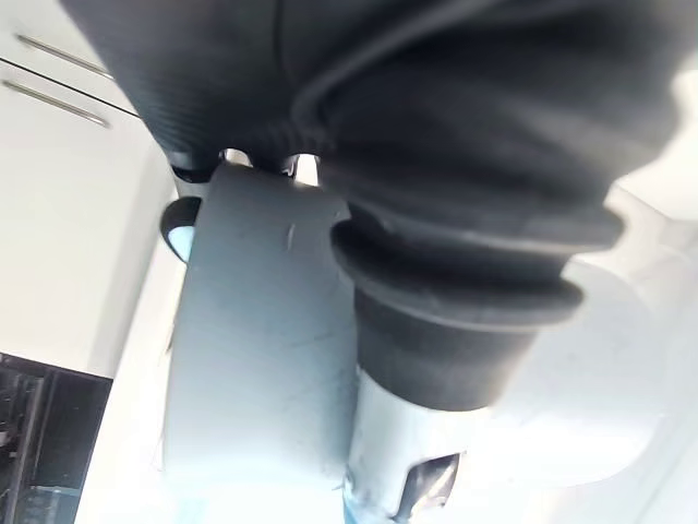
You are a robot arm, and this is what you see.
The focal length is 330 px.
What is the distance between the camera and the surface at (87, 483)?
roughly 583 mm
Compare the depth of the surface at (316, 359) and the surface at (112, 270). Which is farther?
the surface at (112, 270)
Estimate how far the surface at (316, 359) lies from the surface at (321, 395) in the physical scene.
roughly 9 mm
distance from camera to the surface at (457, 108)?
roughly 48 mm
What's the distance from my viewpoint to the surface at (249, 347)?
roughly 79 mm
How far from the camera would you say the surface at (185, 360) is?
roughly 77 mm
